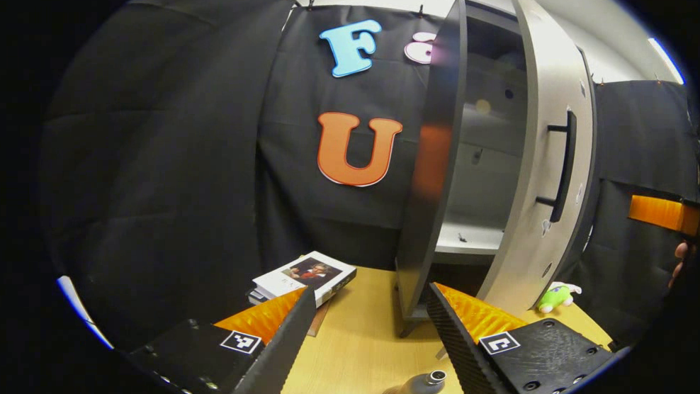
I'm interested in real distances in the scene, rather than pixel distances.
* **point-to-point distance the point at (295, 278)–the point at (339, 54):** 90.5 cm
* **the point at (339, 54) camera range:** 73.6 cm
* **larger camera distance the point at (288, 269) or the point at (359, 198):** The point at (359, 198)
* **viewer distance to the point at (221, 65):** 49.4 cm
